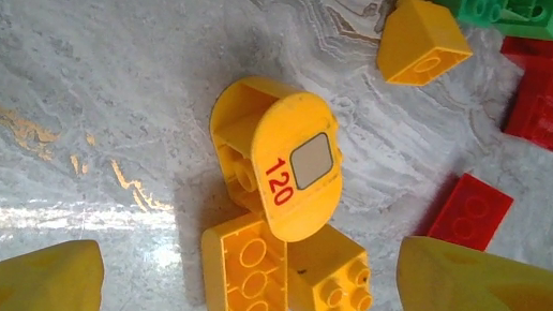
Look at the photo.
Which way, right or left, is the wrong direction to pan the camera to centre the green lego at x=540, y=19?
left

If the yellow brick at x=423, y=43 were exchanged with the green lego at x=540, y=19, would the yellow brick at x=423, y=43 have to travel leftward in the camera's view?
no

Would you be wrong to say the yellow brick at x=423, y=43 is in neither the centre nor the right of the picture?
yes

